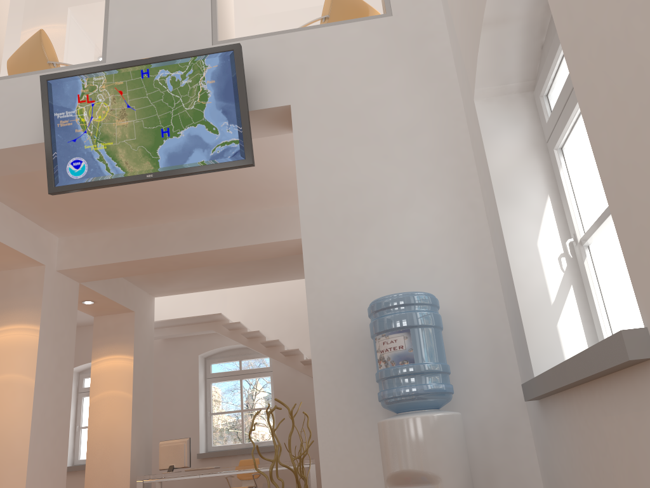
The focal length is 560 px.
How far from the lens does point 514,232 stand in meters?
2.98

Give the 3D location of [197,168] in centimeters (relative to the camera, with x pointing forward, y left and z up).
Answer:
(364, 83, 49)

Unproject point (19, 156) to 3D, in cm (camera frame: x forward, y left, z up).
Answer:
(409, 222, 63)

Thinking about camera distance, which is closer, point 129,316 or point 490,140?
point 490,140

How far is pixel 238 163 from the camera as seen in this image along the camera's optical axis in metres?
3.61

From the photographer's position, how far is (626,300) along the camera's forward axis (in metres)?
2.79

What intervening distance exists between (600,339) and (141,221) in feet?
16.3

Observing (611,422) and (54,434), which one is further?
(54,434)

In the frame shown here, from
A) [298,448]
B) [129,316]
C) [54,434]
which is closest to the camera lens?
[54,434]

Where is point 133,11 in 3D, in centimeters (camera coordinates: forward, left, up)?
(427, 145, 176)

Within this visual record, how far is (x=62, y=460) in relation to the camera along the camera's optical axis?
237 inches

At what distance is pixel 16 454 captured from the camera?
5.49 metres

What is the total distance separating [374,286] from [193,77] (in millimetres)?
1820

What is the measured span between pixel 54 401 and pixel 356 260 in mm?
4360

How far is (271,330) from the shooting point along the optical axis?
987 centimetres

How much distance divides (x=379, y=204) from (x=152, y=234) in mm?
3686

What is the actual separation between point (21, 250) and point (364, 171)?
13.4 ft

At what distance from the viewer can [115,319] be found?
27.0 feet

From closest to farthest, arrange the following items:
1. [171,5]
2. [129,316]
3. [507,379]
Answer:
[507,379] < [171,5] < [129,316]

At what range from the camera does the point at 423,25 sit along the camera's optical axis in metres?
3.89

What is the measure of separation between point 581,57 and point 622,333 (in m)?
0.82

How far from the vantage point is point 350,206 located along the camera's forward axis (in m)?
3.49

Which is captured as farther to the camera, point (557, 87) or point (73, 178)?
point (73, 178)
